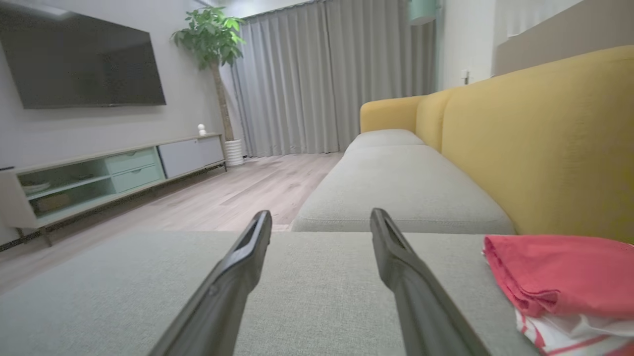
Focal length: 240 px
d(the spot at pixel (263, 205), the spot at pixel (149, 135)) (cm): 165
camera-to-spot at pixel (498, 110) distance (cm): 70
the spot at pixel (312, 336) distance from viewpoint (cm): 24
d(the spot at pixel (498, 110), the spot at pixel (363, 44)) (cm): 312
the spot at pixel (494, 318) z distance from camera (cm): 24
range to the spot at pixel (149, 135) (cm): 248
